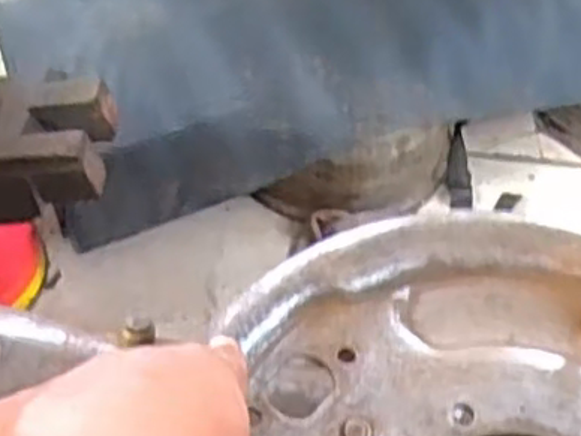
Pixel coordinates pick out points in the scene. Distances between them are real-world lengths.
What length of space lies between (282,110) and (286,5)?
117 millimetres

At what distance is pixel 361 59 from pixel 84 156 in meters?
0.302

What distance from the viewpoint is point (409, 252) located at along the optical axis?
415 millimetres

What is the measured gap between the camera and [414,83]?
2.819 feet

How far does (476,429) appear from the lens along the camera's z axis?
38.2cm

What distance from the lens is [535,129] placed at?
0.987 meters

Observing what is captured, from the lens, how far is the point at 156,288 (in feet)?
2.970

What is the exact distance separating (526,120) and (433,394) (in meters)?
0.661

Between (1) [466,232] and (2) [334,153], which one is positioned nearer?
(1) [466,232]

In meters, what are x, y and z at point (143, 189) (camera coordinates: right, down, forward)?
(-0.127, -0.024, 0.805)

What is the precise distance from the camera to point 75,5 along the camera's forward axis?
90.9cm

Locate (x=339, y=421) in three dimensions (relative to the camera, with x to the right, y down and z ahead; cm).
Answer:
(2.0, 8.4, 37.8)

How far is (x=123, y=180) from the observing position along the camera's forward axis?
2.639 feet

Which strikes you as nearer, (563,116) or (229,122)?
(229,122)

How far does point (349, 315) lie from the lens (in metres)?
0.406

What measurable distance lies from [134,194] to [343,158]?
0.189 metres

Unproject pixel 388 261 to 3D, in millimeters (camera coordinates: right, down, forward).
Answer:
(44, 19, 411)

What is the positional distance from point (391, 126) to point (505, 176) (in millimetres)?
171

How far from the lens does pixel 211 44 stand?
848mm

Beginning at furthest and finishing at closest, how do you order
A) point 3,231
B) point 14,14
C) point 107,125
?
point 14,14 > point 3,231 > point 107,125

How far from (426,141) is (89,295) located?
1.146ft

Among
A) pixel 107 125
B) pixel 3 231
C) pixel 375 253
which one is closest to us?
pixel 375 253

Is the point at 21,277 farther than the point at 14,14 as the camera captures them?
No
